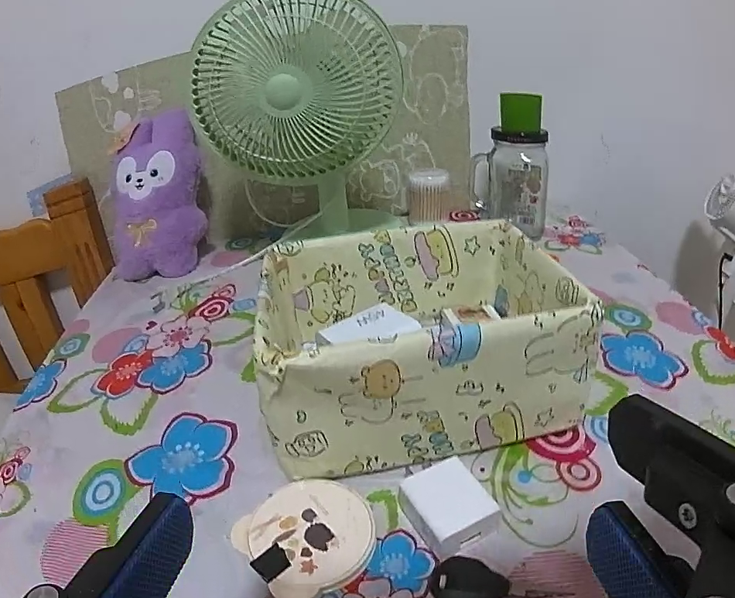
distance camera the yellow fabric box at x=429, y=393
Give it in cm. Its depth is about 24.8cm.
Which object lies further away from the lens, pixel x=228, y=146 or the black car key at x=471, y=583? Pixel x=228, y=146, by depth.
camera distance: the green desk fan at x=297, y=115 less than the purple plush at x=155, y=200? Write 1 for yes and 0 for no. 1
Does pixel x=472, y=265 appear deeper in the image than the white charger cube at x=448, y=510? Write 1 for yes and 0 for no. 1
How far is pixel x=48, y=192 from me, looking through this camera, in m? It's about 0.572m away.
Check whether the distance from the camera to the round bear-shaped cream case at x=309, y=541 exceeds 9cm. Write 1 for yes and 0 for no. 1
